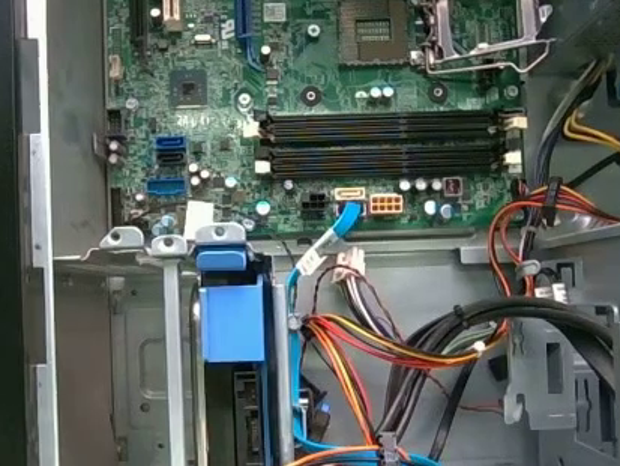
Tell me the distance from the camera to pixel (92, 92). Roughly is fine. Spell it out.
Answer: three hundred thirty-five millimetres
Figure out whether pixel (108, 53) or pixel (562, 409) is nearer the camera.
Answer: pixel (562, 409)
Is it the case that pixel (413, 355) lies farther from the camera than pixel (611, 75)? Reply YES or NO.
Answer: NO
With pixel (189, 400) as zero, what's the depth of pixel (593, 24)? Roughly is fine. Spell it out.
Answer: one hundred seven millimetres
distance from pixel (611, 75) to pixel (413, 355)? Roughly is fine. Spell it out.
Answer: two hundred twenty-seven millimetres
